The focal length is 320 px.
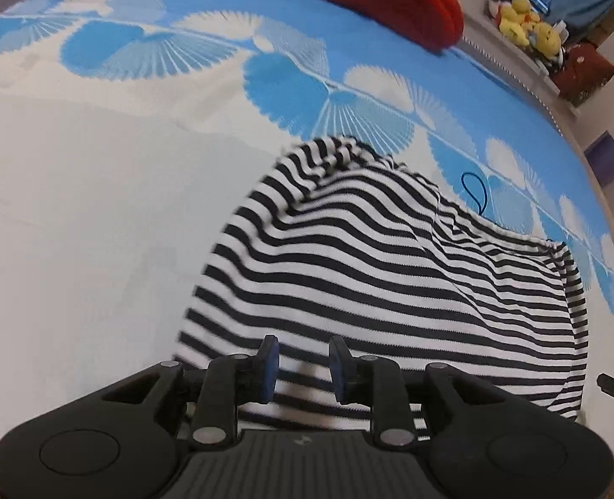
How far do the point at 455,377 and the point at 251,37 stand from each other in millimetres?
507

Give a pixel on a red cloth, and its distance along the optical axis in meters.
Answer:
(381, 10), 0.612 meters

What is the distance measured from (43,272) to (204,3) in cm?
52.5

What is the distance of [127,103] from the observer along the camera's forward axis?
27.2 centimetres

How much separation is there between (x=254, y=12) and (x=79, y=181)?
1.503ft

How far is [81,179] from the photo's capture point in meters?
0.222

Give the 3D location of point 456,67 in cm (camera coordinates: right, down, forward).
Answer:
(42.2, -52.4, 72.1)

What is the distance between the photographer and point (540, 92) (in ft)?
3.476

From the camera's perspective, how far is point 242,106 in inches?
12.75

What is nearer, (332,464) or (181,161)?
(332,464)

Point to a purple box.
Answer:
[604,159]

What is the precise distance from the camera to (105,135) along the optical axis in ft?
0.811

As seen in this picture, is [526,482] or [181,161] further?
[181,161]

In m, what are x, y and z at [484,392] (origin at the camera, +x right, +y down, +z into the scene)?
(0.051, 0.040, 0.074)

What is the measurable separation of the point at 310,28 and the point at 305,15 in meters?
0.073

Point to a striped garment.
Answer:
[399, 288]

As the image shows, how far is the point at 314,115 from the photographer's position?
0.362 metres

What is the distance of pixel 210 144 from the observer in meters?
0.284

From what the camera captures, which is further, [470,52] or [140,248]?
[470,52]

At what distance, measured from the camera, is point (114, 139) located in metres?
0.249

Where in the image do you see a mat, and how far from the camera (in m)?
(78, 219), 0.207 m
